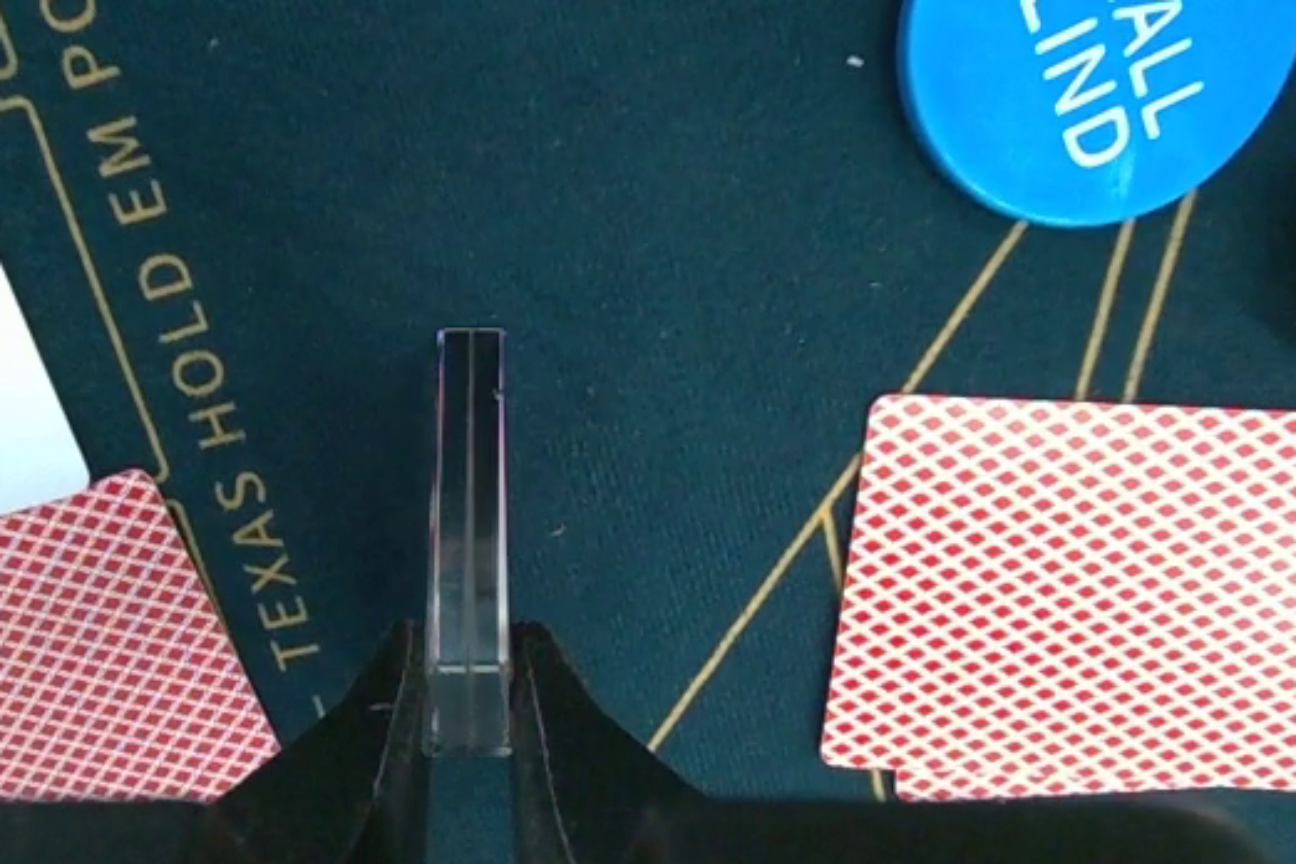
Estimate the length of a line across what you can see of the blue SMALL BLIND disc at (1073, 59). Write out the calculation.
Physical span ≈ 5.0 cm
Endpoints: (900, 59), (1294, 59)
Span in pixels = 1294 − 900 = 394 px
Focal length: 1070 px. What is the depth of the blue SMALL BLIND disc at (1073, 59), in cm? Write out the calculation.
Depth = focal length × physical span / span in pixels = 1070 × 5.0 / 394 = 13.6 cm
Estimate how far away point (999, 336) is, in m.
0.156
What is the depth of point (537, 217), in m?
0.154
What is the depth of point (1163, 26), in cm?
13.6
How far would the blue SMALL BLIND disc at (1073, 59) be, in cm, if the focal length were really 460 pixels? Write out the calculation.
Depth = focal length × physical span / span in pixels = 460 × 5.0 / 394 = 5.8 cm
